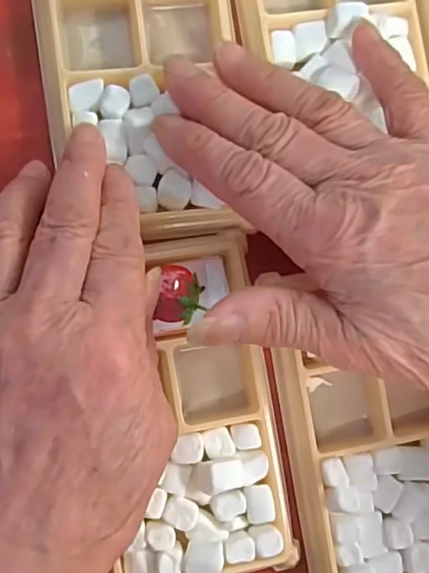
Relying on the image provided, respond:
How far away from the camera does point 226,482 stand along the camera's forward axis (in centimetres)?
21.4

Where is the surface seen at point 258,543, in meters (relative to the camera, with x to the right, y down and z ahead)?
(0.017, 0.099, 0.217)

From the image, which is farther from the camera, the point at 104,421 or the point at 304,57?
the point at 304,57

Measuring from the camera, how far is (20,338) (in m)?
0.16

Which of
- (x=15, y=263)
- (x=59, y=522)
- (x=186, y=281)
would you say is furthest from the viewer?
(x=186, y=281)

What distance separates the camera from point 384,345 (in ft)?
0.61

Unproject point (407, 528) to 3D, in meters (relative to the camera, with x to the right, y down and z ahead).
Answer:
(0.078, 0.098, 0.231)

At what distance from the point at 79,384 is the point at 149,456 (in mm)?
32

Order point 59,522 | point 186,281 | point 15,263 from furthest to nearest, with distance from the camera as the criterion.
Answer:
point 186,281, point 15,263, point 59,522

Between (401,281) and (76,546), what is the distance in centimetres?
12.5

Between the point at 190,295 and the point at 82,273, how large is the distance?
0.05 metres

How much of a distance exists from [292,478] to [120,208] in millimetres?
129

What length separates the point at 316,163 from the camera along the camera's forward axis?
0.20 meters

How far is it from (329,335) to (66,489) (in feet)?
0.32

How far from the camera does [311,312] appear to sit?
19.5 cm

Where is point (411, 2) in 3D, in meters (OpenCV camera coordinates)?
(0.081, -0.117, 0.258)

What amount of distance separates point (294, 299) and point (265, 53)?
0.360ft

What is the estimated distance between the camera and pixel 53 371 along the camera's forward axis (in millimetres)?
160

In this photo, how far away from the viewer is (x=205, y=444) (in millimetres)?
220

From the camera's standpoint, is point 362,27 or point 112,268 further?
point 362,27

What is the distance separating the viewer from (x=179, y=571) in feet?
0.68

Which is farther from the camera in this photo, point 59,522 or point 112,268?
point 112,268

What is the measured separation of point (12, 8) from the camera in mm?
235
